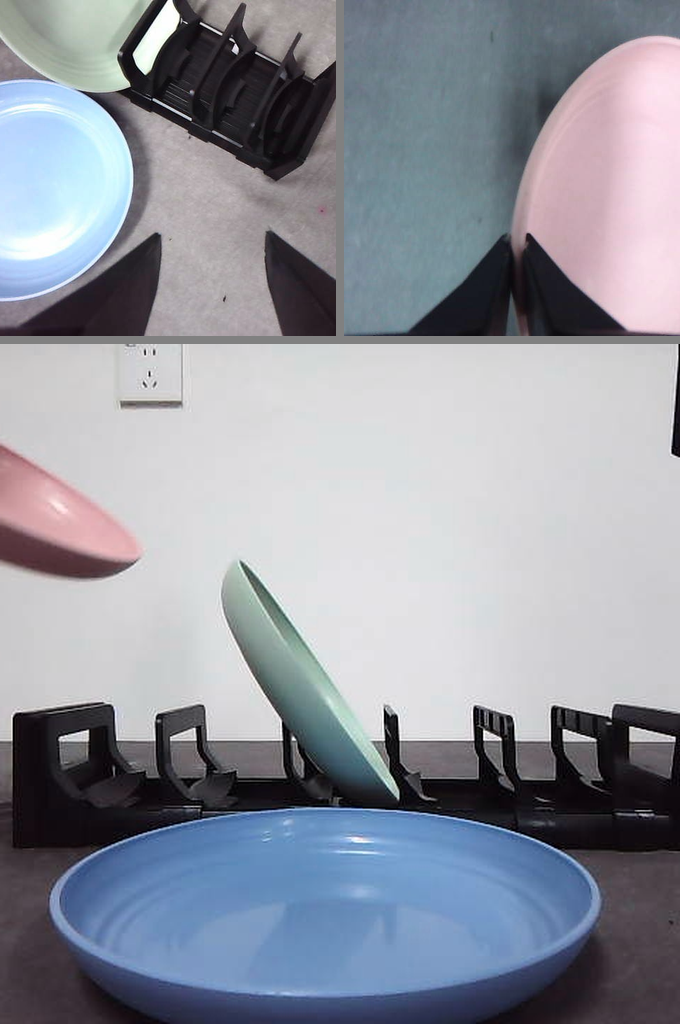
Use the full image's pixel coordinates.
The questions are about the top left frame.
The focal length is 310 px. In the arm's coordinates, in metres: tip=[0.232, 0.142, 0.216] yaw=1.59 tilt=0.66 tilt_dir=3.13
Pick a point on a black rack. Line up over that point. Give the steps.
Black rack: pixel (237, 97)
Where the gripper would land: (205, 254)
Error right in the image ≈ 0.031 m
Error up in the image ≈ 0.164 m
Image right, in the arm's axes = (cos(yaw), sin(yaw)) = (cos(1.59), sin(1.59)) = (-0.019, 1.000)
Image up, in the arm's axes = (-sin(yaw), cos(yaw)) = (-1.000, -0.019)
Move = error right × image right + error up × image up = 0.031 × (-0.019, 1.000) + 0.164 × (-1.000, -0.019) = (-0.165, 0.028) m
Target = tip + move = (0.232, 0.142) + (-0.165, 0.028) = (0.067, 0.170) m
Distance to move = √((-0.165)² + 0.028²) = 0.167 m
Lined up before the move (within 0.02 m)? 0.167 ≥ 0.02, so no
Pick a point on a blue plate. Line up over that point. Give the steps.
Blue plate: pixel (49, 185)
Where the gripper would land: (205, 254)
Error right in the image ≈ -0.153 m
Error up in the image ≈ 0.063 m
Image right, in the arm's axes = (cos(yaw), sin(yaw)) = (cos(1.59), sin(1.59)) = (-0.019, 1.000)
Image up, in the arm's axes = (-sin(yaw), cos(yaw)) = (-1.000, -0.019)
Move = error right × image right + error up × image up = -0.153 × (-0.019, 1.000) + 0.063 × (-1.000, -0.019) = (-0.060, -0.154) m
Target = tip + move = (0.232, 0.142) + (-0.060, -0.154) = (0.172, -0.012) m
Distance to move = √((-0.060)² + (-0.154)²) = 0.165 m
Lined up before the move (within 0.02 m)? 0.165 ≥ 0.02, so no
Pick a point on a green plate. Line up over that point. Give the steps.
Green plate: pixel (66, 39)
Where the gripper would land: (205, 254)
Error right in the image ≈ -0.129 m
Error up in the image ≈ 0.181 m
Image right, in the arm's axes = (cos(yaw), sin(yaw)) = (cos(1.59), sin(1.59)) = (-0.019, 1.000)
Image up, in the arm's axes = (-sin(yaw), cos(yaw)) = (-1.000, -0.019)
Move = error right × image right + error up × image up = -0.129 × (-0.019, 1.000) + 0.181 × (-1.000, -0.019) = (-0.179, -0.132) m
Target = tip + move = (0.232, 0.142) + (-0.179, -0.132) = (0.053, 0.010) m
Distance to move = √((-0.179)² + (-0.132)²) = 0.222 m
Lined up before the move (within 0.02 m)? 0.222 ≥ 0.02, so no
